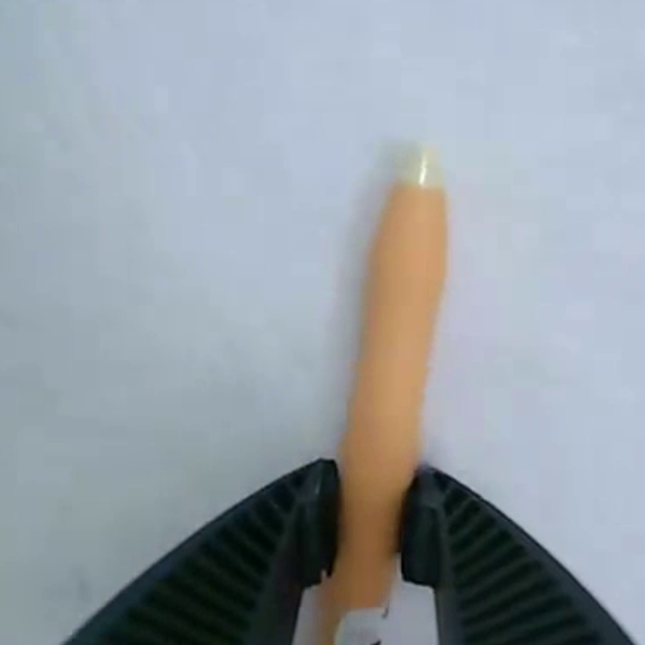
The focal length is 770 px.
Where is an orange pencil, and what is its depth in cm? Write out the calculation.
Position in the image: (405, 270)
Opposite edges: (340, 455), (415, 466)
Size in pixels = sqrt((415 - 340)**2 + (466 - 455)**2) = 76 px
Real size ~ 1.3 cm
Distance = focal length * real size / size in pixels = 770 * 1.3 / 76 = 13.2 cm
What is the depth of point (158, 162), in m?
0.125
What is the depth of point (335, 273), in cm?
13.0
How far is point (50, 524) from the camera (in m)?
0.145
